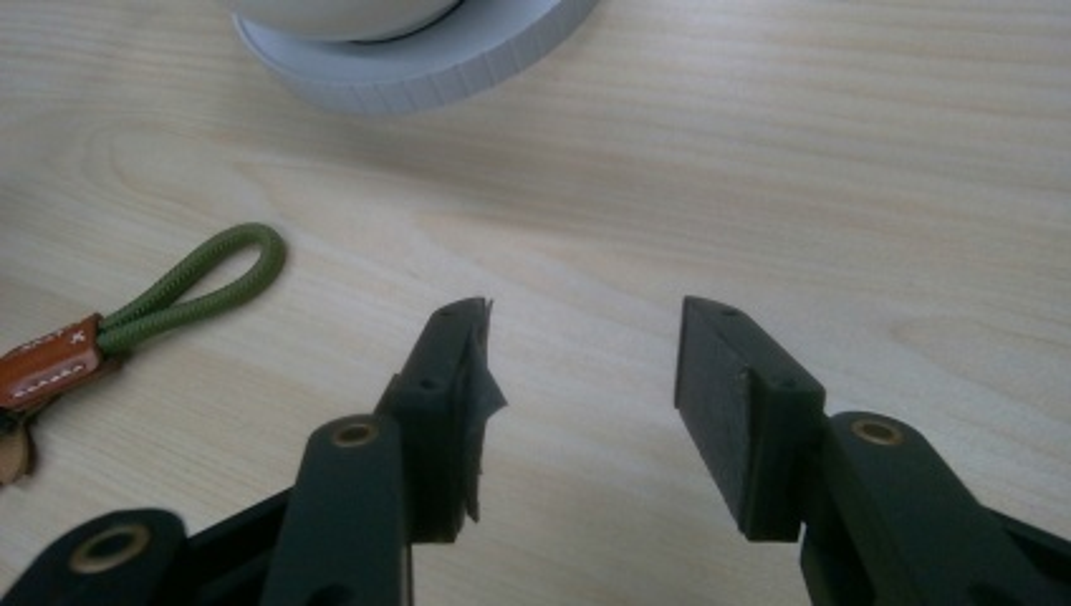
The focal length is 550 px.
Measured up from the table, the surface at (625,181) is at 0.0 cm.
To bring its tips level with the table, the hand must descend 4.9 cm.
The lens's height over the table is 15.5 cm.
